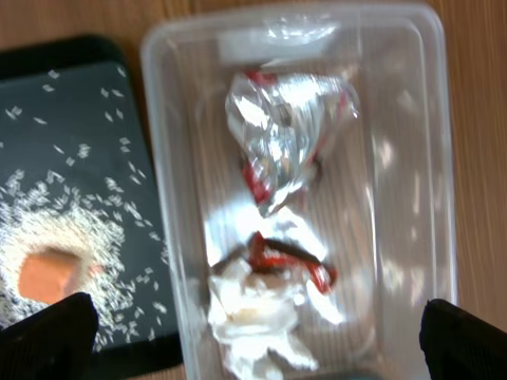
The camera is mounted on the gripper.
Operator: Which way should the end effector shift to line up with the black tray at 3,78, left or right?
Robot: Left.
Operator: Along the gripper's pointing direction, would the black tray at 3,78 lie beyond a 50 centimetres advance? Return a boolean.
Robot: False
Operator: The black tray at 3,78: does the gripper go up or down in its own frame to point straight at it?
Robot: Up.
